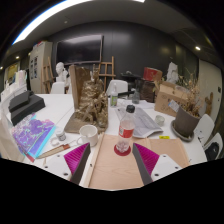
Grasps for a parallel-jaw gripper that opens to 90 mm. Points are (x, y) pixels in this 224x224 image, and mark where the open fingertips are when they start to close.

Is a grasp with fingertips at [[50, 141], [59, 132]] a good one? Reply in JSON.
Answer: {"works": false, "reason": "finger_hits_object"}

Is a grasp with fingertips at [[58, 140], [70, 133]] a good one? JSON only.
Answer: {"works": false, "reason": "slips"}

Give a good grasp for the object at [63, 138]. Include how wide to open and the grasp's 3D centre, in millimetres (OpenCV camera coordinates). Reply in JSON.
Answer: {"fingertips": [[54, 136], [66, 132]], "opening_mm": 80, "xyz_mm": [-301, 134, 428]}

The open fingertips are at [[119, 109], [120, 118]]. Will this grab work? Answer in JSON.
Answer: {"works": false, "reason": "misses"}

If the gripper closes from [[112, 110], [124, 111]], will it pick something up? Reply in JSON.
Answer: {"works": false, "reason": "finger_hits_object"}

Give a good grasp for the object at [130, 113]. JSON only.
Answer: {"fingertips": [[120, 112], [139, 115]]}

